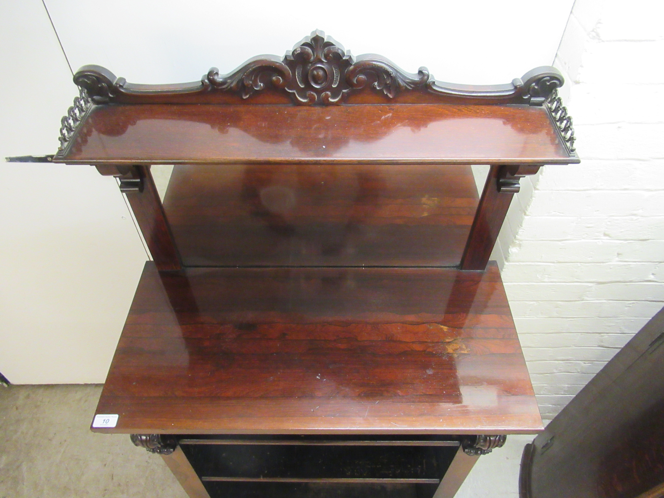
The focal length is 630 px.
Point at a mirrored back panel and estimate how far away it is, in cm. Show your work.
Location: (320, 214)
Edge pixels: (166, 212), (474, 214)
Span in the image = √((474 - 166)² + (214 - 212)²) = 308 px
True span ≈ 73.8 cm
Depth = focal length × true span / span in the image = 630 × 73.8 / 308 = 151.0 cm
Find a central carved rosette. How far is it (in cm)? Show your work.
Location: (318, 70)
Edge pixels: (315, 31), (321, 103)
Span in the image = √((321 - 315)² + (103 - 31)²) = 72 px
True span ≈ 12.6 cm
Depth = focal length × true span / span in the image = 630 × 12.6 / 72 = 110.2 cm
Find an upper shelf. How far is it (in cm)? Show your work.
Location: (317, 119)
Edge pixels: (69, 115), (567, 115)
Span in the image = 567 - 69 = 498 px
True span ≈ 88.9 cm
Depth = focal length × true span / span in the image = 630 × 88.9 / 498 = 112.5 cm
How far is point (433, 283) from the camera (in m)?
1.432
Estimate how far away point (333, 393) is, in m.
1.248
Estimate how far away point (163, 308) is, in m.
1.395
